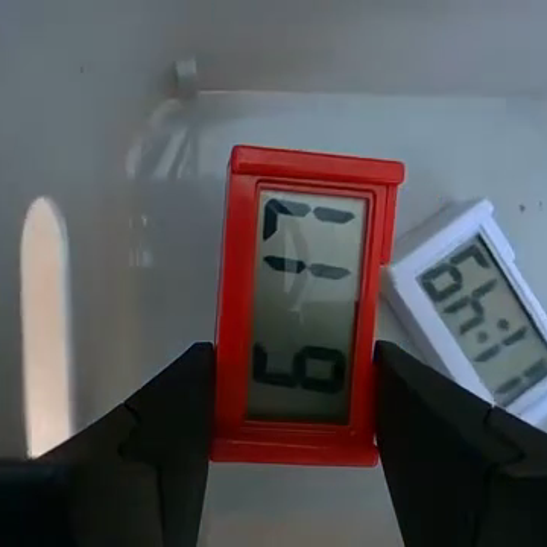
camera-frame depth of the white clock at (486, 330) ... 143 mm
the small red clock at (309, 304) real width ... 31 mm
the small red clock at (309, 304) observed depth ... 97 mm
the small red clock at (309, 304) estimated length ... 60 mm
